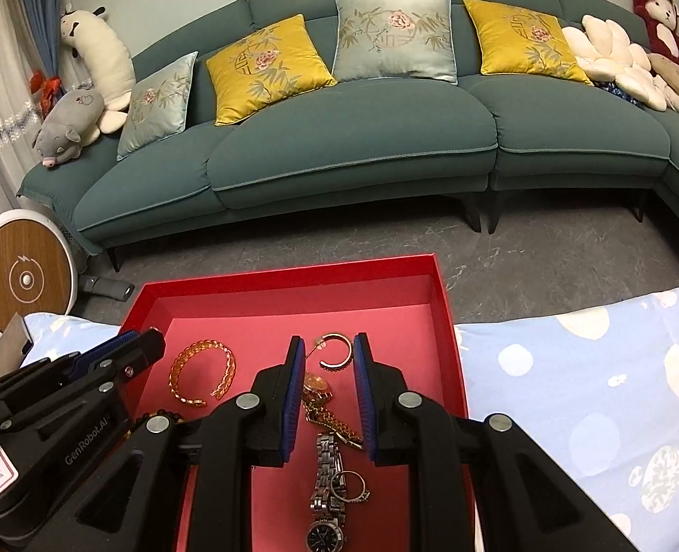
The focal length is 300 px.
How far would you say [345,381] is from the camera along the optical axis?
0.614ft

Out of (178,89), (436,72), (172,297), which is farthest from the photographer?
(178,89)

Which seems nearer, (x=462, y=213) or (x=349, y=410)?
(x=349, y=410)

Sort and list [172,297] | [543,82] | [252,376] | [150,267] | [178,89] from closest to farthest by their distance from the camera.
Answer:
[252,376], [172,297], [543,82], [178,89], [150,267]

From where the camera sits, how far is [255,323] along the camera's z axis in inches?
9.24

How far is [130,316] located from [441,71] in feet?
3.259

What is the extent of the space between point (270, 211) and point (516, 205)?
2.552ft

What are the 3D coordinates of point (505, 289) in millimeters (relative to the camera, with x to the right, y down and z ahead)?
(407, 35, 659)

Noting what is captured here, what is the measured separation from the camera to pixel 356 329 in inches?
8.39

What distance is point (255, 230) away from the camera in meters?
1.049

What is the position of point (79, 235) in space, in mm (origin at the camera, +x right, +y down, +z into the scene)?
(-1028, -152, 851)

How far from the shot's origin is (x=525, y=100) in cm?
54.0

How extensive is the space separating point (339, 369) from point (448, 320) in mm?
81

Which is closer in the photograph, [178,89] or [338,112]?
[338,112]

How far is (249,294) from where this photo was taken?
0.221m

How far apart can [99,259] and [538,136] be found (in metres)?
1.845

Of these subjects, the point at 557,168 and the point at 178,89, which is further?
the point at 178,89

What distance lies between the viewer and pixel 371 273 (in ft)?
0.652

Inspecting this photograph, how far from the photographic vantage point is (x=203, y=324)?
24.2 centimetres

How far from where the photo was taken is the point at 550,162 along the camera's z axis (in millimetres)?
535

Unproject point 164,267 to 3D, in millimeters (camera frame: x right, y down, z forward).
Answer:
(-676, -29, 1023)

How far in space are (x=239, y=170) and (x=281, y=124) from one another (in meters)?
0.162
